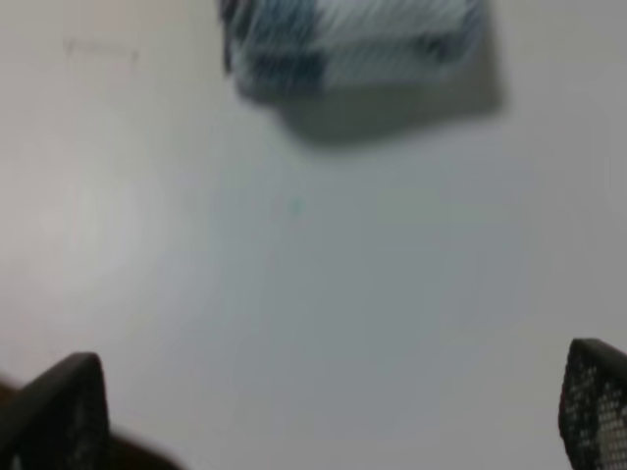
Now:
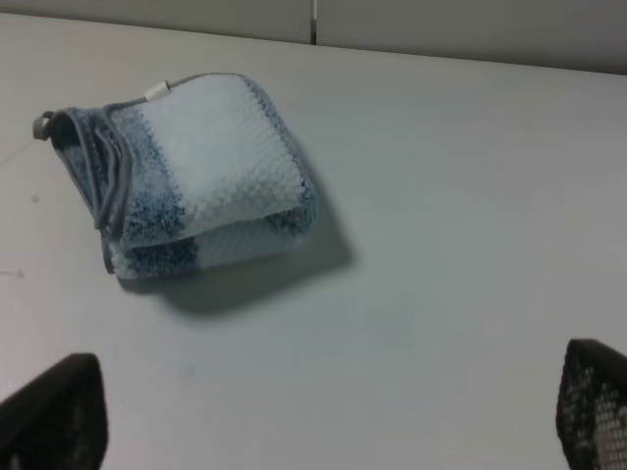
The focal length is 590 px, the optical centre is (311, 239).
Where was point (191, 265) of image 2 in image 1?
[319, 81]
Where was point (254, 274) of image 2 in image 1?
[384, 102]
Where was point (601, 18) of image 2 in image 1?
out of view
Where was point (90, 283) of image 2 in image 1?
[207, 79]
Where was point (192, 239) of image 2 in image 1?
[324, 51]
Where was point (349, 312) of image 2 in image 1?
[485, 167]
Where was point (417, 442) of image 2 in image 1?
[531, 324]
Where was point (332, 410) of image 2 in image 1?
[443, 271]
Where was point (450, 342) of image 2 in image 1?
[597, 225]
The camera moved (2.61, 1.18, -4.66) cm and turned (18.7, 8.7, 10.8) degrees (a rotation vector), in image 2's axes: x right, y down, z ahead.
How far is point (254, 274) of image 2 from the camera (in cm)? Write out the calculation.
Match in image 1: (384, 102)
Lens distortion: small
Corrected for the turn = (384, 102) rotated by (-18.7, -8.7, -10.8) degrees = (285, 294)
Parallax in x = 285 - 254 = 31 px
Pixels from centre = 285 - 311 = -26 px
Depth = (focal length × move right - pixels from centre × move ahead) / parallax = (590 × 2.61 - (-26) × (-4.66)) / 31 = (1539.9 - 121.16) / 31 = 1418.74 / 31 = 45.8 cm
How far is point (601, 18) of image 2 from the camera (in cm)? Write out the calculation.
Match in image 1: out of view, so can't triangulate
Estimated depth ≈ 63.6 cm
